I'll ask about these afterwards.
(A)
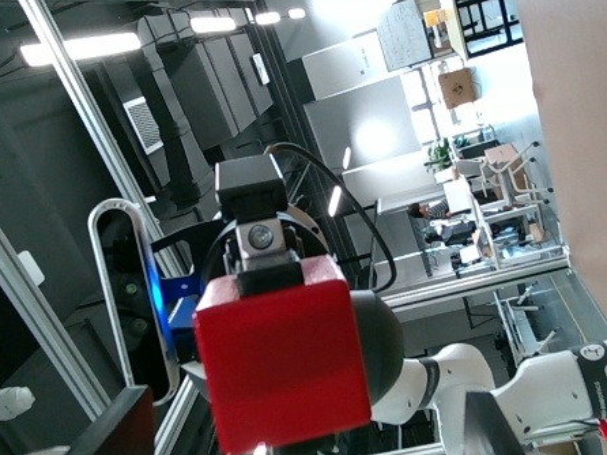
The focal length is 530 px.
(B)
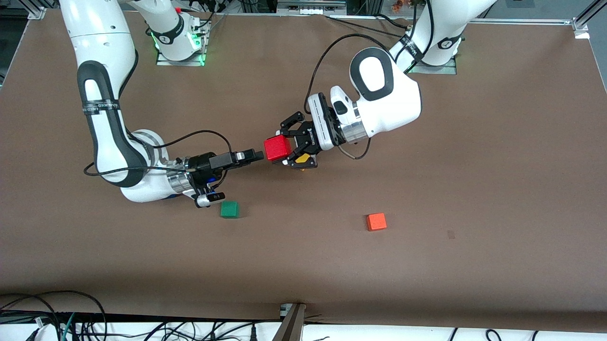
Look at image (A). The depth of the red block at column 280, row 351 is 21 centimeters.
